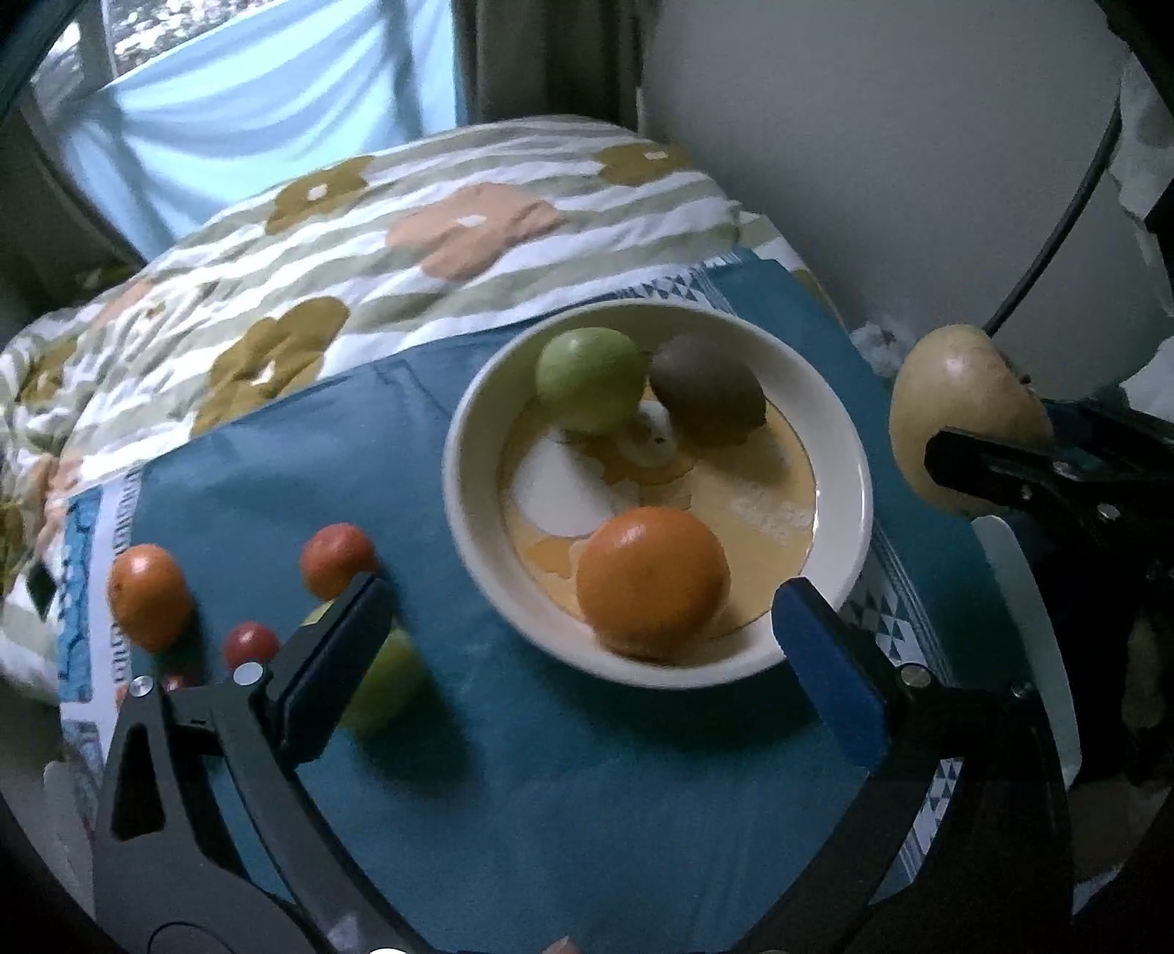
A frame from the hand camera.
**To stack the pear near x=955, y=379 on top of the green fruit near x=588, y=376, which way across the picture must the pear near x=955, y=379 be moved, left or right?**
Left.

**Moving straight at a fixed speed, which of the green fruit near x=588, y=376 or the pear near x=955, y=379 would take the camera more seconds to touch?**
The green fruit.

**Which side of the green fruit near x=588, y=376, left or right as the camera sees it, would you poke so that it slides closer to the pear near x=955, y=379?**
Left.

